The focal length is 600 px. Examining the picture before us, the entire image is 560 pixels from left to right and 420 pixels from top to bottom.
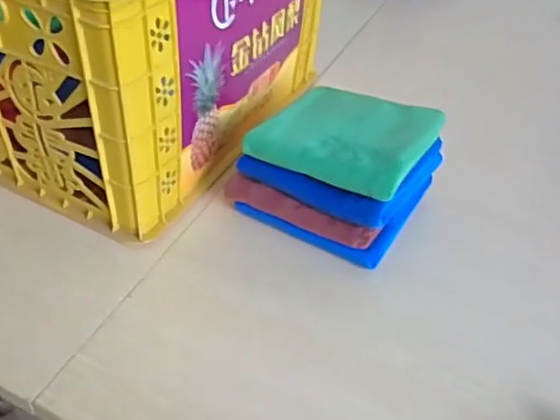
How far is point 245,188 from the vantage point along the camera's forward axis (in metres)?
0.672

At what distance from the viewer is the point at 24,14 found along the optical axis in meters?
0.524

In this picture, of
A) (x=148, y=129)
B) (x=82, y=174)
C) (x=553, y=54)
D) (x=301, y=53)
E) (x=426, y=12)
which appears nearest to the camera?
(x=148, y=129)

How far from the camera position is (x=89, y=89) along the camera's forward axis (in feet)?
1.757

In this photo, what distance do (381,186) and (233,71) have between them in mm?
228

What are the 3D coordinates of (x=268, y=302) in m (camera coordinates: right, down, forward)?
(-0.011, 0.090, 0.581)

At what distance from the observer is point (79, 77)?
536mm

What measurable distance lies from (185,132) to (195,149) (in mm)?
48

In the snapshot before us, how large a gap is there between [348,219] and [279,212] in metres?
0.081

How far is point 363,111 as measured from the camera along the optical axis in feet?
2.235

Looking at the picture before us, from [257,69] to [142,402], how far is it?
42.5 centimetres

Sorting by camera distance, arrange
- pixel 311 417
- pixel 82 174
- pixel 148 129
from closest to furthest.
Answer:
pixel 311 417 < pixel 148 129 < pixel 82 174

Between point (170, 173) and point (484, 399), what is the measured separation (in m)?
0.381

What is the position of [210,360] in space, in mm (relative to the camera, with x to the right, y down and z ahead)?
(-62, 135, 533)

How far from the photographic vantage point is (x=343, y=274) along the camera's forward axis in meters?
0.623

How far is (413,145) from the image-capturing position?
630mm

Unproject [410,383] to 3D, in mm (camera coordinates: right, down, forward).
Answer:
(115, 154, 541)

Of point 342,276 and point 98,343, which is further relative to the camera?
point 342,276

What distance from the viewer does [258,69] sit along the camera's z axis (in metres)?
0.746

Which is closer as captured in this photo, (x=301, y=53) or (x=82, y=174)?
(x=82, y=174)

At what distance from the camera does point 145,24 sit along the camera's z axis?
0.514m

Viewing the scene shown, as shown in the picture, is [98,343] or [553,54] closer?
[98,343]

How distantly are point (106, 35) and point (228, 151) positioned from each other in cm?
29.6
